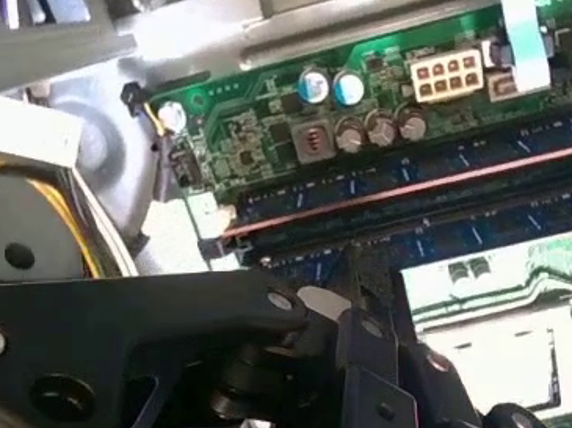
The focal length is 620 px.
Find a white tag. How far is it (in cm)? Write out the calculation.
Location: (8, 127)
Opposite edges: (19, 157), (32, 106)
Apparent span = sqrt((32 - 19)**2 + (157 - 106)**2) = 53 px
True span ~ 1.4 cm
Depth = focal length * true span / apparent span = 620 * 1.4 / 53 = 16.4 cm
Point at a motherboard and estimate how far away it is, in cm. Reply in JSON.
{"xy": [569, 226], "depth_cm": 16.7}
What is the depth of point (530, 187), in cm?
18.6
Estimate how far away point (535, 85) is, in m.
0.159
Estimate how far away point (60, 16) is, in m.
0.171
